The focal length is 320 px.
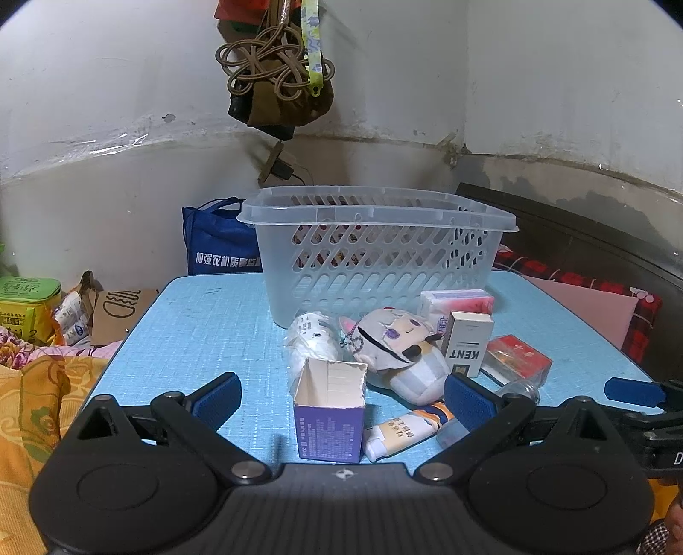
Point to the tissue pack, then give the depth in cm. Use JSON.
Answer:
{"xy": [457, 300], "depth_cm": 28.2}

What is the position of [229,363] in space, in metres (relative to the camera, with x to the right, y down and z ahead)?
(-0.101, 0.056, 0.272)

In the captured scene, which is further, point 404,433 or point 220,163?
point 220,163

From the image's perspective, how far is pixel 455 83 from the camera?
1.106m

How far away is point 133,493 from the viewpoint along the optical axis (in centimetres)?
4.2

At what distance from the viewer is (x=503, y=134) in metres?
1.063

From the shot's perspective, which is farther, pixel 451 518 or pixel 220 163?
pixel 220 163

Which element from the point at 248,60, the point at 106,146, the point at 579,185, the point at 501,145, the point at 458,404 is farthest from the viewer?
the point at 501,145

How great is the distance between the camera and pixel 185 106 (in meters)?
0.731

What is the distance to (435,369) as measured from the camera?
0.214 metres

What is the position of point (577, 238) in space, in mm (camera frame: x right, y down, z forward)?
(798, -216, 840)

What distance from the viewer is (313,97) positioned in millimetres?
688

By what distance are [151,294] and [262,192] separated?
2.373 feet

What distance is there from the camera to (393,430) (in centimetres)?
19.6

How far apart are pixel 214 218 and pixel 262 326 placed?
2.015ft

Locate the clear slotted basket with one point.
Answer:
[375,255]

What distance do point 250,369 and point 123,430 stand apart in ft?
0.684

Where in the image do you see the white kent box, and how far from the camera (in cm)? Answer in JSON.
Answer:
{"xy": [468, 348], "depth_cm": 25.0}

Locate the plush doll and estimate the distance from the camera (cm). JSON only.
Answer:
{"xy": [402, 345], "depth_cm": 22.0}

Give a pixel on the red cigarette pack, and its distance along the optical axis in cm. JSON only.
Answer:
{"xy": [518, 361], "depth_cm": 24.7}

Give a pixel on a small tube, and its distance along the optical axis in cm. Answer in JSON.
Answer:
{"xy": [404, 432], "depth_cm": 19.5}

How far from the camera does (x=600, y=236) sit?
30.20 inches

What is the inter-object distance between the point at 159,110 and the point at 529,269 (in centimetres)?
126.1
